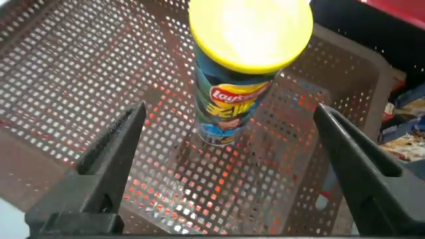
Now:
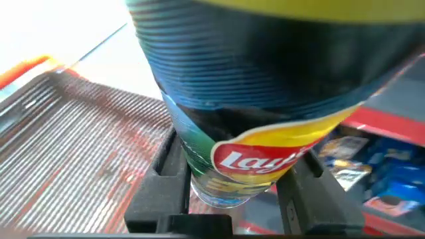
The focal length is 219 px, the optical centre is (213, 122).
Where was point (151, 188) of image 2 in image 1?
moved
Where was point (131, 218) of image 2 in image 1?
moved
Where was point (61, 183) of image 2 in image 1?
[94, 104]
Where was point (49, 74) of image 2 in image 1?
out of view
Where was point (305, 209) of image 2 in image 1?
on the gripper
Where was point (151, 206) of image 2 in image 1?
moved
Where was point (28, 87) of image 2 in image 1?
out of view
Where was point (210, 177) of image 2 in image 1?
moved
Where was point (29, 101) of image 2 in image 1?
out of view
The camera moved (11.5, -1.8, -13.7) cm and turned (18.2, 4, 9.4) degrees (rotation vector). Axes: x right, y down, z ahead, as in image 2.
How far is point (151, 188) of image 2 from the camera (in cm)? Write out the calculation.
Match in image 1: it moved, so can't triangulate
Depth ≈ 7.6 cm
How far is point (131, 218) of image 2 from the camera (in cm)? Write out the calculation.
Match in image 1: it moved, so can't triangulate
Depth ≈ 6.6 cm
